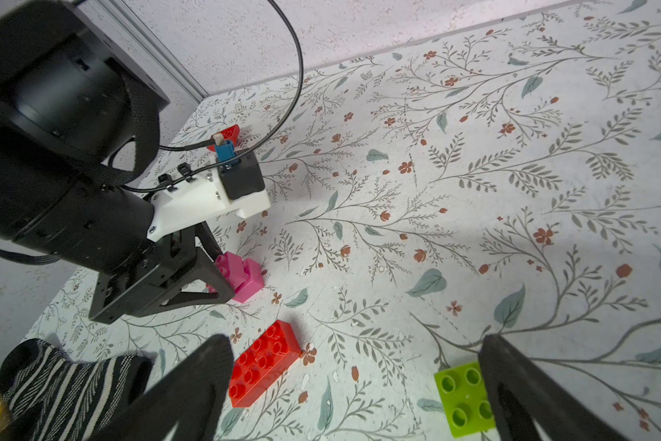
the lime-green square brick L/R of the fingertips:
Right
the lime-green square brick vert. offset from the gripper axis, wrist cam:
83 mm down
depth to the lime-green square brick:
167 mm
